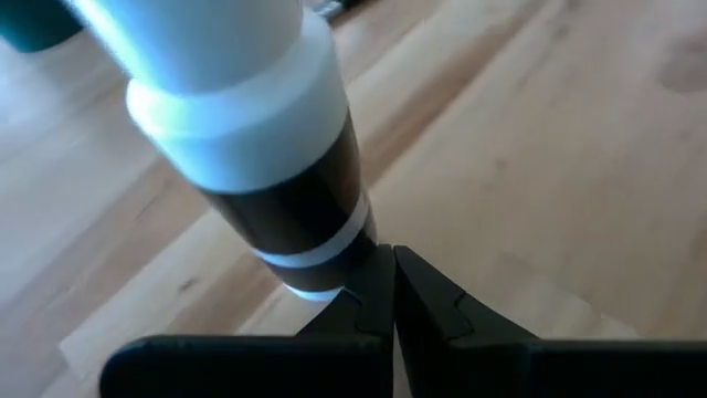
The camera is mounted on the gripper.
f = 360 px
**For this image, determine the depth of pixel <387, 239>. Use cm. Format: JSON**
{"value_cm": 11.7}

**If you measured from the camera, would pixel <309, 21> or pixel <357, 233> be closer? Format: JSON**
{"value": "pixel <309, 21>"}

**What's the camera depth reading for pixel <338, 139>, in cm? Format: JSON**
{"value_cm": 6.8}

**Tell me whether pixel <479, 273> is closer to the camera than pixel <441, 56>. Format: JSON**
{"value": true}

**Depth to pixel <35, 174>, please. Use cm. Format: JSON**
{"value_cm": 15.6}

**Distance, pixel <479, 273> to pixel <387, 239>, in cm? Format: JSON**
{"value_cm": 3.0}

